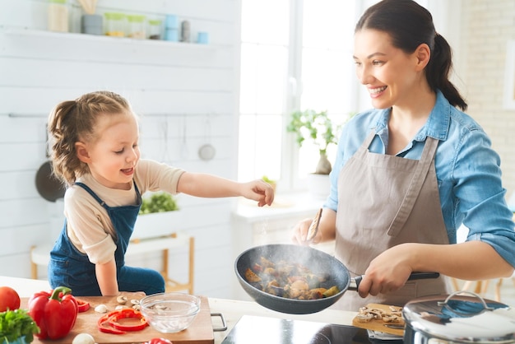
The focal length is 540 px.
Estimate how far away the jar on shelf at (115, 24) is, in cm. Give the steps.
Edge pixels: (115, 12), (115, 36)
Actual size ≈ 13.7 cm
Apparent size = 36 - 12 = 24 px
Depth = focal length × actual size / apparent size = 540 × 13.7 / 24 = 308.2 cm
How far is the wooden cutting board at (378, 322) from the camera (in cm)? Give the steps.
Edge pixels: (353, 318), (404, 326)
Actual size ≈ 13.9 cm
Apparent size = √((404 - 353)² + (326 - 318)²) = 52 px
Depth = focal length × actual size / apparent size = 540 × 13.9 / 52 = 144.3 cm
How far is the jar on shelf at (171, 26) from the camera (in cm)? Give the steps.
Edge pixels: (171, 14), (171, 41)
Actual size ≈ 16.3 cm
Apparent size = 41 - 14 = 27 px
Depth = focal length × actual size / apparent size = 540 × 16.3 / 27 = 326.0 cm
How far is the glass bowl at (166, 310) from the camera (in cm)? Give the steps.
Edge pixels: (139, 308), (200, 308)
Actual size ≈ 15.3 cm
Apparent size = 200 - 139 = 61 px
Depth = focal length × actual size / apparent size = 540 × 15.3 / 61 = 135.4 cm
